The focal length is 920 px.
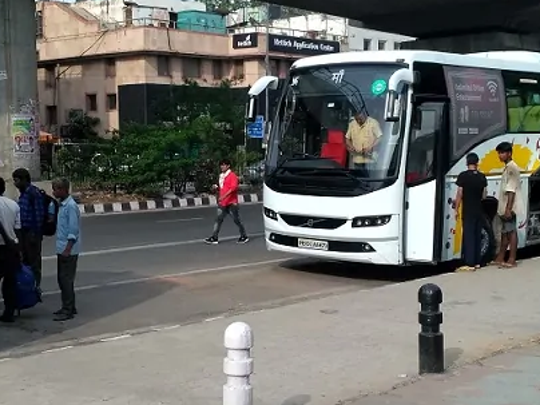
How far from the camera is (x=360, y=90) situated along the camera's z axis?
1288cm

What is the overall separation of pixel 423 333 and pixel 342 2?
26977 mm

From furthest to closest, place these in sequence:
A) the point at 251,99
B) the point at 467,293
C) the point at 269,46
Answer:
the point at 269,46
the point at 251,99
the point at 467,293

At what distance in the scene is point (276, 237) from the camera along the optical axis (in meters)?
13.6

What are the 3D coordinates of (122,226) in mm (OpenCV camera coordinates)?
(-3493, 566, 21669)

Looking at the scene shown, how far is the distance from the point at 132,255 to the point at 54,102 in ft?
145

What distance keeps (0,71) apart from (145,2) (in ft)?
160

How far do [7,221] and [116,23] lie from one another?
49034 mm

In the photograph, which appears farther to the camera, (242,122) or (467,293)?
(242,122)

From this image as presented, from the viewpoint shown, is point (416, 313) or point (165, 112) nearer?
point (416, 313)

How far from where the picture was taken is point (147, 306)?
11282 mm

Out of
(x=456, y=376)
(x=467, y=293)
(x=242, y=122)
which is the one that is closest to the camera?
(x=456, y=376)

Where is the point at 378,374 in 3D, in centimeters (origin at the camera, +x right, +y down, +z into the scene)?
(90, 142, 772)

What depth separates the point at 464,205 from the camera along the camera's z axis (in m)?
13.4

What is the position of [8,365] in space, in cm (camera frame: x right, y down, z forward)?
(-222, 138, 782)

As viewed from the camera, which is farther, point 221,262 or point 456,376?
point 221,262

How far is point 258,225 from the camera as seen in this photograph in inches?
857

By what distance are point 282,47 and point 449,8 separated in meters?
25.4

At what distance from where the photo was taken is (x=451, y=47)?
38.5m

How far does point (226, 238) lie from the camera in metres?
18.7

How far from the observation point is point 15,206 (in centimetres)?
955

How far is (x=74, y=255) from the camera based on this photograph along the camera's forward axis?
33.3 ft

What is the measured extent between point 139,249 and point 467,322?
27.3 feet
